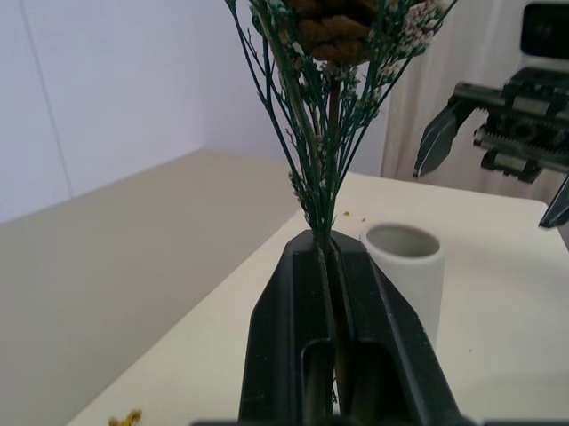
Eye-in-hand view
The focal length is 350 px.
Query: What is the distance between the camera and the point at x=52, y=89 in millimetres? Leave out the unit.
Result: 555
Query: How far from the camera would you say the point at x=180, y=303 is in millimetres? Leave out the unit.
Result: 374
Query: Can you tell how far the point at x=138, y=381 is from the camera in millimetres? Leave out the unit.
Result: 287
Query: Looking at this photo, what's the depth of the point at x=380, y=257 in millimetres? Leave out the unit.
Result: 216
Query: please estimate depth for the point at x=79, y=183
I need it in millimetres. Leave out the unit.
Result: 633
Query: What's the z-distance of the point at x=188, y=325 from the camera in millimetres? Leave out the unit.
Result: 346
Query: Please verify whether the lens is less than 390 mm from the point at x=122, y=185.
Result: No.
